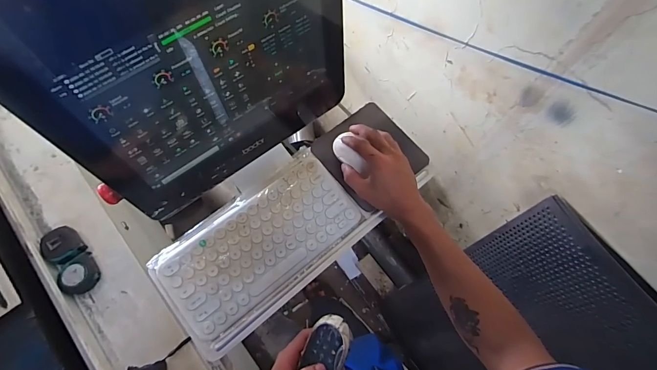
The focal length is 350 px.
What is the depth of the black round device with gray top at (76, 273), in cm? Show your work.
Edges: (58, 288), (97, 264)
Physical span ≈ 10.0 cm
Span in the image = √((97 - 58)² + (288 - 264)²) = 46 px
Distance = focal length × physical span / span in the image = 350 × 10.0 / 46 = 76.1 cm
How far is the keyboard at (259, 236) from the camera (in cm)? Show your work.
Edges: (173, 302), (341, 187)
Physical span ≈ 30.0 cm
Span in the image = √((341 - 173)² + (302 - 187)²) = 204 px
Distance = focal length × physical span / span in the image = 350 × 30.0 / 204 = 51.5 cm
